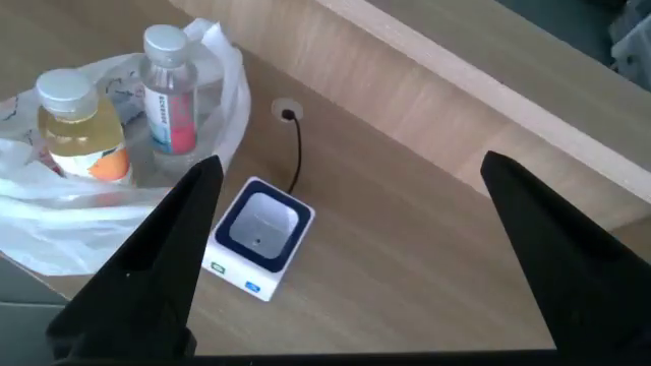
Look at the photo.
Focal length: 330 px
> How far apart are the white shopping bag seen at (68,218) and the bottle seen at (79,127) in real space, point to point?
9 centimeters.
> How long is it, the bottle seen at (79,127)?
10 centimeters.
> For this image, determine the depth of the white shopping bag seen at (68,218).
32 centimeters.
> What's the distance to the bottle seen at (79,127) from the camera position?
31 centimeters.
